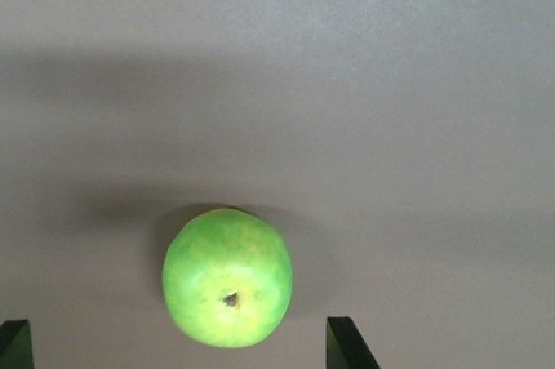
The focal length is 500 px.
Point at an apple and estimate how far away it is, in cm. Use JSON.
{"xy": [227, 266], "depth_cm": 27.1}
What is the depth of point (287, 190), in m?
0.32
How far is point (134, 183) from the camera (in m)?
0.33
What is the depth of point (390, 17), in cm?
29.7
